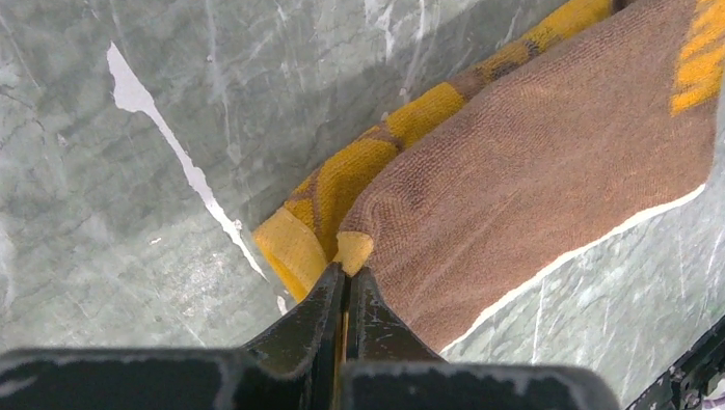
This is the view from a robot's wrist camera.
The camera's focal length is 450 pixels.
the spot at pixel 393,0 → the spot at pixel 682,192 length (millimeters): 196
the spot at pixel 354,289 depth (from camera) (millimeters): 115
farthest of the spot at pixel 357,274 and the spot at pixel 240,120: spot at pixel 240,120
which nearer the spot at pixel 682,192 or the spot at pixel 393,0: spot at pixel 393,0
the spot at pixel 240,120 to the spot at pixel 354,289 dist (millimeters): 86
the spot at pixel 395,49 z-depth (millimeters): 187
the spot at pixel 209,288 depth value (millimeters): 181
